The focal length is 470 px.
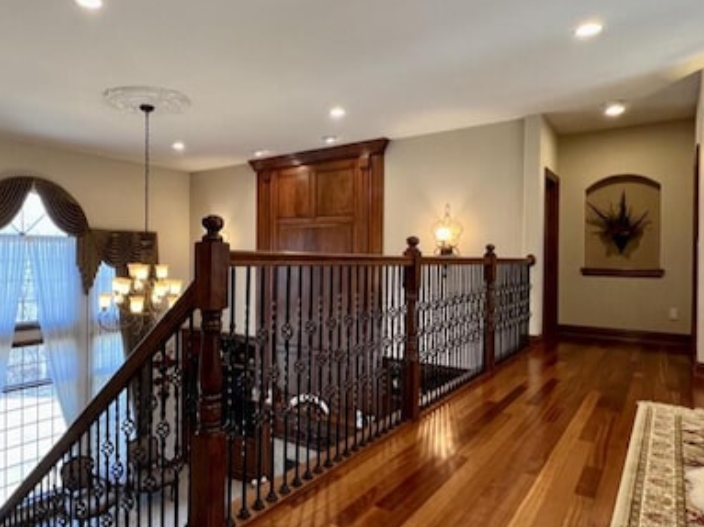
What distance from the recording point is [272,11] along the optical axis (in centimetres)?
278

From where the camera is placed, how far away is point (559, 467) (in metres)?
2.58

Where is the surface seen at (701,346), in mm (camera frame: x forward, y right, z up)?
(4651, 2837, -693)

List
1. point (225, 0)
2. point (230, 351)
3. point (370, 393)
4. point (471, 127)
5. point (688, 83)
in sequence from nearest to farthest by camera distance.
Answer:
point (230, 351), point (225, 0), point (370, 393), point (688, 83), point (471, 127)

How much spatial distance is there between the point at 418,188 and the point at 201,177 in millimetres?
3902

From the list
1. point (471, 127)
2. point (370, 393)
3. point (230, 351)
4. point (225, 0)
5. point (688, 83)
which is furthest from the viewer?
point (471, 127)

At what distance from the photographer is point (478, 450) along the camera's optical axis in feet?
8.93

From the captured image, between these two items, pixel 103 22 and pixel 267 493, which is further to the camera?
pixel 103 22

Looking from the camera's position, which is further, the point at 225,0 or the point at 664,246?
the point at 664,246

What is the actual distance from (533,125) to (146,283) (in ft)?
14.4

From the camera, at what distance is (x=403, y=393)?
3.13 m

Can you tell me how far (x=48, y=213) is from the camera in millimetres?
5626

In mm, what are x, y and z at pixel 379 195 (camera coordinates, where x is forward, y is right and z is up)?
(6363, 280, 900)

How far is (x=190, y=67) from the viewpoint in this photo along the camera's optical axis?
3473 mm

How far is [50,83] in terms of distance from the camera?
3549 mm

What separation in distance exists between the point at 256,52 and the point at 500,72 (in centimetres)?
203

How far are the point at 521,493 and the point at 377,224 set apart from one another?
14.4 feet

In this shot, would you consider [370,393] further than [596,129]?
No

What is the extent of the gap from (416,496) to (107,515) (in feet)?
4.43

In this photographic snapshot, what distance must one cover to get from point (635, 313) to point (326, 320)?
5.42 m

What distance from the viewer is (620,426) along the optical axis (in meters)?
3.24

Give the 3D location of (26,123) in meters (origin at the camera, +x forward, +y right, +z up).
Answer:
(4.61, -3.65, 1.57)

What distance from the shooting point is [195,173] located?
7.93m
